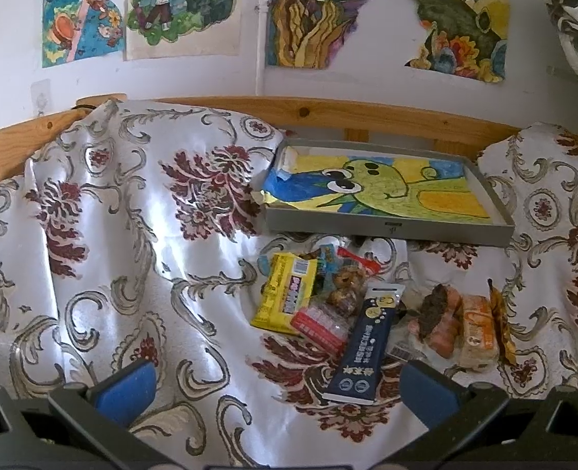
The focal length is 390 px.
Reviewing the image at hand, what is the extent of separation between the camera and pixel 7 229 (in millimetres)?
317

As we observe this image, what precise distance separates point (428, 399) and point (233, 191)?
45.6cm

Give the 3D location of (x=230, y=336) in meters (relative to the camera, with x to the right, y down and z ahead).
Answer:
(-0.056, 0.096, 0.352)

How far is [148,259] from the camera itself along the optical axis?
1.225 feet

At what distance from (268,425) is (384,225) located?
0.306 metres

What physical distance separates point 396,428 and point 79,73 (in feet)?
3.061

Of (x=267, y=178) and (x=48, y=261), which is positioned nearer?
(x=48, y=261)

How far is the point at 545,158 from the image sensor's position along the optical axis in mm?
551

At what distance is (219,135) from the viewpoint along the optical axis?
593 mm

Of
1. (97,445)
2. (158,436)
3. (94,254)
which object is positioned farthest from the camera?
(94,254)

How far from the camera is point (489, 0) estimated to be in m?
0.649

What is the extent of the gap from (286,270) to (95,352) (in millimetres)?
226

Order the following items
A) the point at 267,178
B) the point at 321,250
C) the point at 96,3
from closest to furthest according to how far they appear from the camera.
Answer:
the point at 321,250
the point at 267,178
the point at 96,3

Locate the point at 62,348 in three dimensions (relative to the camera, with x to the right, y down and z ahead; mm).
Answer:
(-181, 87, 256)

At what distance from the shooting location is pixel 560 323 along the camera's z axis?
0.341m

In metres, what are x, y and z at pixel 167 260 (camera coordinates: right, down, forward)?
(-0.131, 0.026, 0.397)

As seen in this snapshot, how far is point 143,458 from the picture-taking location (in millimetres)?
59

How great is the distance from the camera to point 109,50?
2.404 ft

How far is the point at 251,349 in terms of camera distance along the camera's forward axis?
1.110ft

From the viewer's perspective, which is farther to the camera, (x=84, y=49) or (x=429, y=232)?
(x=84, y=49)

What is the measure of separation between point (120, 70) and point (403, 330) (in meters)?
0.784

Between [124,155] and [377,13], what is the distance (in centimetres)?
58.1

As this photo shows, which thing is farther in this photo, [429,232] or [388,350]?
[429,232]
